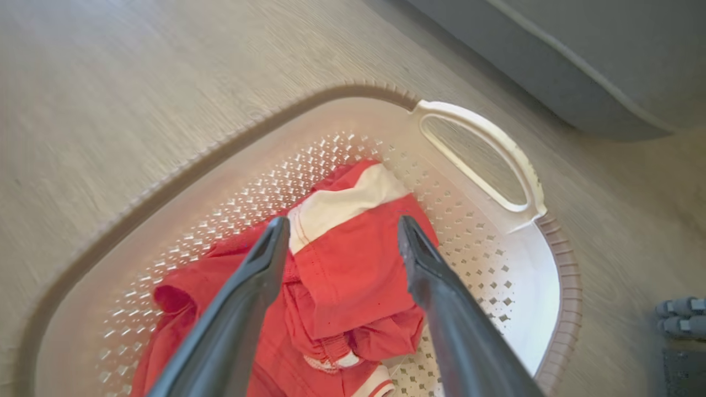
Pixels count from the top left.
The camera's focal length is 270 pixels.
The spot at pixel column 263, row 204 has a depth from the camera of 9 in.
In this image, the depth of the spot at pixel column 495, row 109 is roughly 17 in.
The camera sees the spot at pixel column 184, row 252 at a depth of 7 in.
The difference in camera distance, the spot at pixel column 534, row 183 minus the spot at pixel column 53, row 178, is -6 in.
